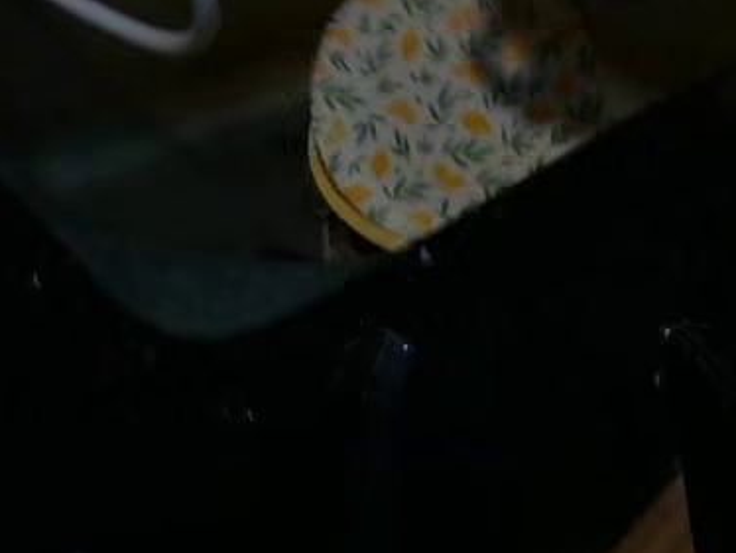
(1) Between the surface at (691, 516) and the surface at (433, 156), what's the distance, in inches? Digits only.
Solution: 16
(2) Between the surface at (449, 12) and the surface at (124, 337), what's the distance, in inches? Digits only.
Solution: 15
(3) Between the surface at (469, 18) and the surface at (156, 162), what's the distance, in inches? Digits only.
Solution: 9
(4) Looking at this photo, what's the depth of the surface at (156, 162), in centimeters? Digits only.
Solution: 53
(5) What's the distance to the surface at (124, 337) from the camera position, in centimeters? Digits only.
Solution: 15
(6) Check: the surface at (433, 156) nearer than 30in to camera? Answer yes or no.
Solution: yes
